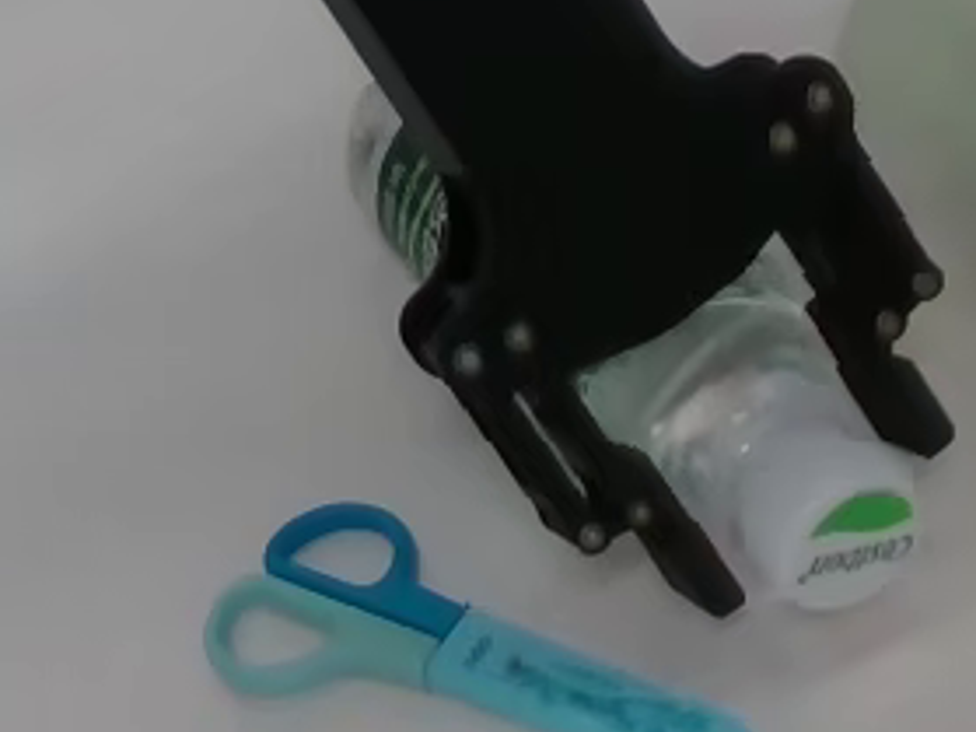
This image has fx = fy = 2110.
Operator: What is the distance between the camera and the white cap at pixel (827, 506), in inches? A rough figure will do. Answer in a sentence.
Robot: The range from the camera to the white cap at pixel (827, 506) is 15 inches.
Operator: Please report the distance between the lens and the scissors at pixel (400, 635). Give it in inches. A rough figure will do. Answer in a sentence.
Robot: Relative to the camera, the scissors at pixel (400, 635) sits at a depth of 17 inches.
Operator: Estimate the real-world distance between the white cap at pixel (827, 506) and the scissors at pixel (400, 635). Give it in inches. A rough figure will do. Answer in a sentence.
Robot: The scissors at pixel (400, 635) lies at a distance from the white cap at pixel (827, 506) of about 4 inches.
